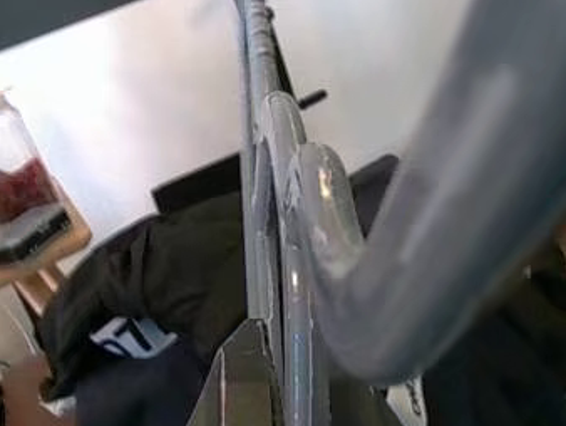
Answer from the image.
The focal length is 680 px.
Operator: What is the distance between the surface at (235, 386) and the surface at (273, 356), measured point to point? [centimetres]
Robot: 0.8 centimeters.
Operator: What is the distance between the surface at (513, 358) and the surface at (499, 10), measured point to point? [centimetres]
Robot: 35.1 centimeters.
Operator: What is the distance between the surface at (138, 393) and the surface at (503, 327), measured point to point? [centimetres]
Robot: 20.7 centimeters.
